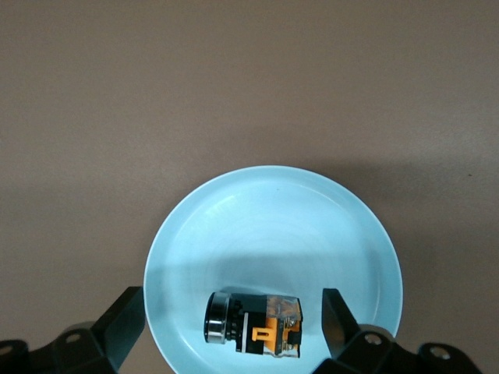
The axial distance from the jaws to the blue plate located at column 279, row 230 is 0.067 m.
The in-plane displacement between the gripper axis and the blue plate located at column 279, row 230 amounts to 0.031 m right and 0.026 m up.
